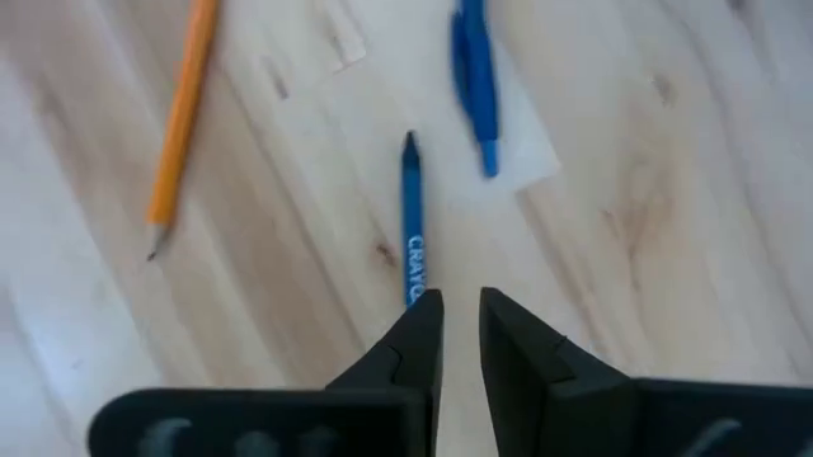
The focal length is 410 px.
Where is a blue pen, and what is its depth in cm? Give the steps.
Position in the image: (473, 70)
Edge pixels: (458, 91), (494, 86)
Size in pixels = √((494 - 458)² + (91 - 86)²) = 36 px
True size ≈ 1.3 cm
Distance from the camera = focal length · true size / size in pixels = 410 · 1.3 / 36 = 14.8 cm
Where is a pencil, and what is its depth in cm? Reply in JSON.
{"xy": [168, 178], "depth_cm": 15.4}
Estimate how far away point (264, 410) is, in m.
0.04
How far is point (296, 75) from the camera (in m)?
0.15
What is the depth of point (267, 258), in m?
0.16
